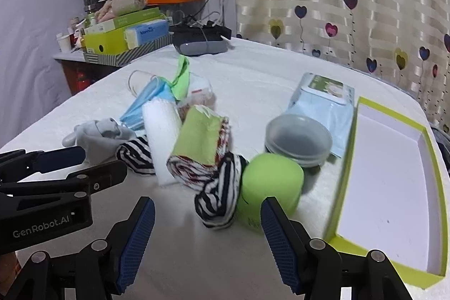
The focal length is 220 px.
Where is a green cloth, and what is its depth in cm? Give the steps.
Position in the image: (198, 137)
Edge pixels: (181, 129), (218, 140)
Apparent span = √((218 - 181)² + (140 - 129)²) = 39 px
Actual span ≈ 4.1 cm
Depth = focal length · actual span / apparent span = 220 · 4.1 / 39 = 23.1 cm
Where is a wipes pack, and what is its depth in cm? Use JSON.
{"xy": [323, 99], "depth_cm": 23.6}
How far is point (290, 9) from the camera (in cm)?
59.3
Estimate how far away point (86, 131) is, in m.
0.247
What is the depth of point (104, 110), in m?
0.367
